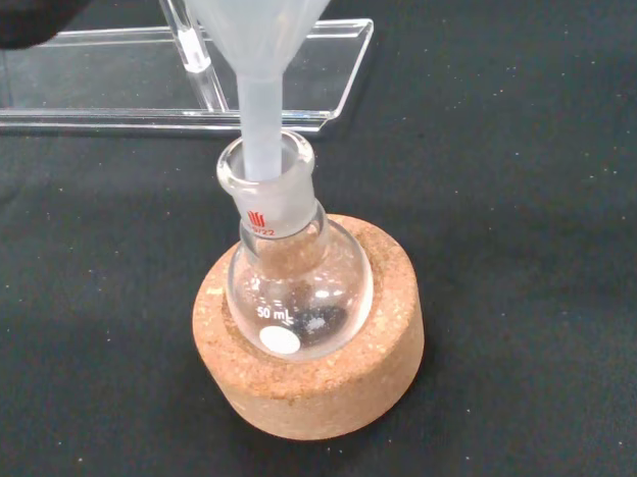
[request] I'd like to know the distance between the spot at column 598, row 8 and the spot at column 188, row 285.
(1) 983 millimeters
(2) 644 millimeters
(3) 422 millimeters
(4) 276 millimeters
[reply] 4
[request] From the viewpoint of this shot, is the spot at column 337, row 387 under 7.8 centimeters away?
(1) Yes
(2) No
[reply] 2
